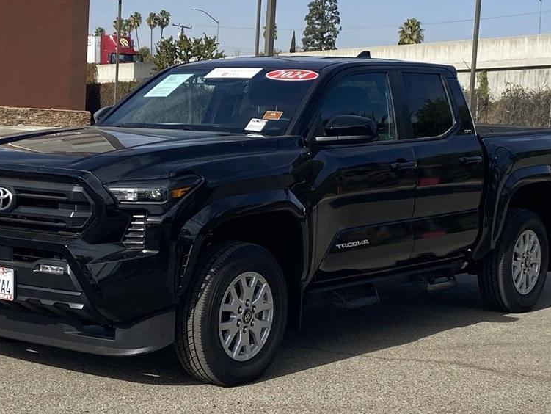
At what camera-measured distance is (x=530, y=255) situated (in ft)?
27.4

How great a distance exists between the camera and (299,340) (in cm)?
700

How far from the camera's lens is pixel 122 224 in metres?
5.24

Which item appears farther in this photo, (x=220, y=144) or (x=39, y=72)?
(x=39, y=72)

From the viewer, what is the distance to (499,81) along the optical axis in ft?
147

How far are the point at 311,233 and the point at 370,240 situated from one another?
66 centimetres

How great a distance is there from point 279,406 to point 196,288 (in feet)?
2.53

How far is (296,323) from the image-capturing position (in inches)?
246

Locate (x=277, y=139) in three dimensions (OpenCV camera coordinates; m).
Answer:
(0.01, -0.41, 6.17)

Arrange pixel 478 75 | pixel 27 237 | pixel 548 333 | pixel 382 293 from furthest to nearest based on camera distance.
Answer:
pixel 478 75
pixel 382 293
pixel 548 333
pixel 27 237

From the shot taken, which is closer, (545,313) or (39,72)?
(545,313)

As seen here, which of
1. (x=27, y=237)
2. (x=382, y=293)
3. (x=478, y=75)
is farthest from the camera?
(x=478, y=75)

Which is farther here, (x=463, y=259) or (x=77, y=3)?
(x=77, y=3)

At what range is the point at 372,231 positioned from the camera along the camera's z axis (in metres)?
6.69

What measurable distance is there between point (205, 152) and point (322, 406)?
5.05ft

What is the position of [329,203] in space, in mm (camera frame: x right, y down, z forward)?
(333, -21, 6323)

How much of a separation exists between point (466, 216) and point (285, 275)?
1941 mm

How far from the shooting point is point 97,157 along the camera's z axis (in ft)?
17.8

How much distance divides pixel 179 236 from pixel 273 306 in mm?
894

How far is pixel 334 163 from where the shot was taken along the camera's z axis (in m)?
6.41

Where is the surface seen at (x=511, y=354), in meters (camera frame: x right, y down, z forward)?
(1.57, 0.98, 6.84)

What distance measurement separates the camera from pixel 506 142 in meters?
8.00

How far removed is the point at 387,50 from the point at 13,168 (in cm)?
4599
